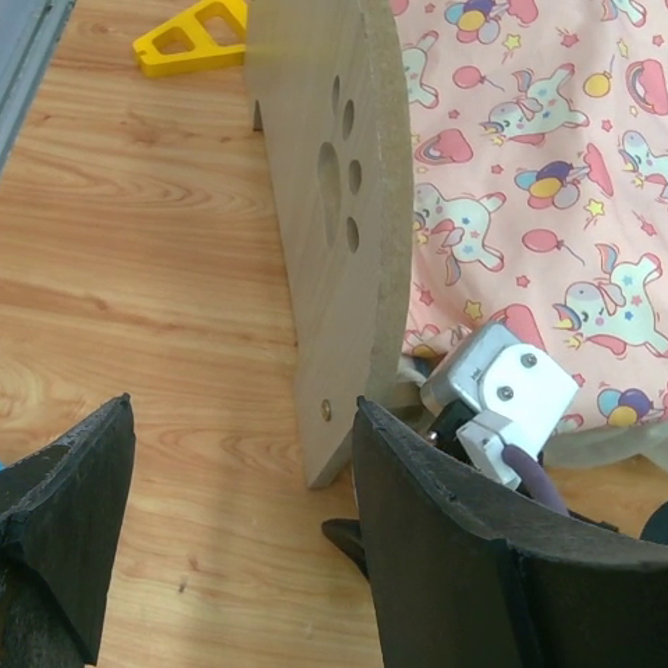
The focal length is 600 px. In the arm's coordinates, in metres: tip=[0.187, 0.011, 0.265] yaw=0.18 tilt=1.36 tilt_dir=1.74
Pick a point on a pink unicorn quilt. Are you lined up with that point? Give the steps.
Pink unicorn quilt: pixel (621, 117)
Going straight down, the gripper lands at: (229, 554)
Gap right in the picture ≈ 0.207 m
Gap up in the picture ≈ 0.205 m
Picture right, in the arm's axes = (cos(yaw), sin(yaw)) = (cos(0.18), sin(0.18)) = (0.984, 0.179)
Picture up, in the arm's axes = (-sin(yaw), cos(yaw)) = (-0.179, 0.984)
Move = gap right · picture right + gap up · picture up = 0.207 · (0.984, 0.179) + 0.205 · (-0.179, 0.984) = (0.167, 0.239) m
Goal = tip + move = (0.187, 0.011) + (0.167, 0.239) = (0.354, 0.250) m
Length of the move = √(0.167² + 0.239²) = 0.292 m
Lined up (within 0.02 m)? 0.292 ≥ 0.02, so no
